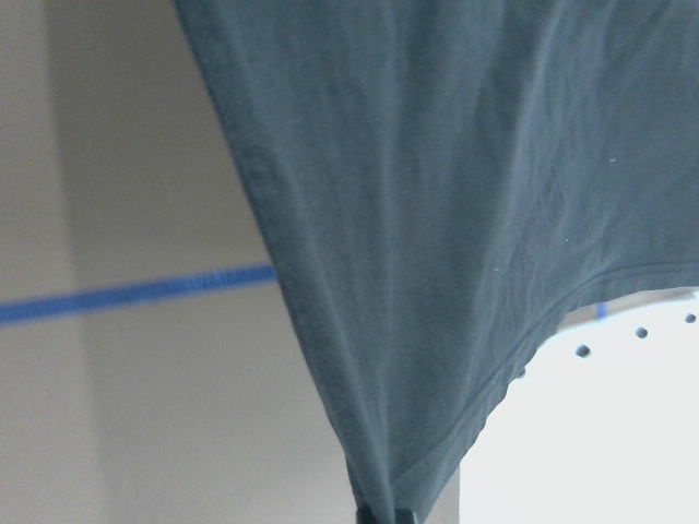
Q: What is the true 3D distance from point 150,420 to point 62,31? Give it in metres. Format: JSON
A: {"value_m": 0.179}
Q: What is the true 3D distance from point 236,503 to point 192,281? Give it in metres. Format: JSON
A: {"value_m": 0.135}
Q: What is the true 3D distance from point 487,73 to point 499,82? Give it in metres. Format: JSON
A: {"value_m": 0.008}
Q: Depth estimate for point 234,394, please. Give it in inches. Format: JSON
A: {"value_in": 10.6}
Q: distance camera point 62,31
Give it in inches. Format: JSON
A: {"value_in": 7.8}
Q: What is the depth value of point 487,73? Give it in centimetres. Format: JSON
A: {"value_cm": 25.7}
